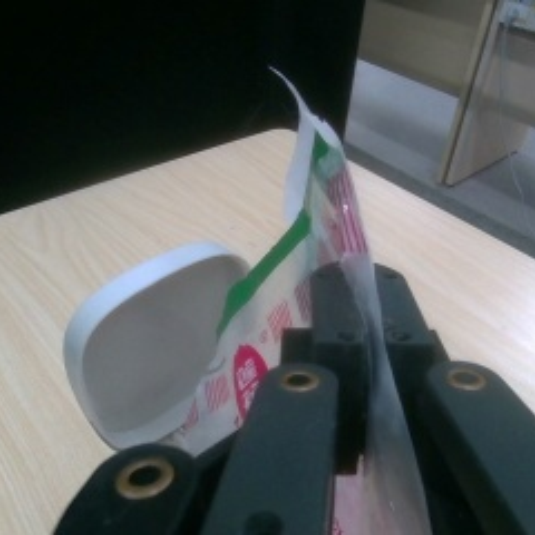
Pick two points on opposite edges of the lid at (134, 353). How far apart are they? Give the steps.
Real size ≈ 7.2 cm
Endpoints: (97, 432), (186, 245)
Size in the image = sqrt((186 - 97)^2 + (432 - 245)^2) = 207 px
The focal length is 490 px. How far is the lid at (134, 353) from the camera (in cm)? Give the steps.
Depth = focal length * real size / size in the image = 490 * 7.2 / 207 = 17.0 cm
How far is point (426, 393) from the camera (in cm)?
6.8
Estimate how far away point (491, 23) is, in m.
1.500
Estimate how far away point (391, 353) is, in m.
0.080
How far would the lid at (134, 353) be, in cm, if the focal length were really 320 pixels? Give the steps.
Depth = focal length * real size / size in the image = 320 * 7.2 / 207 = 11.1 cm
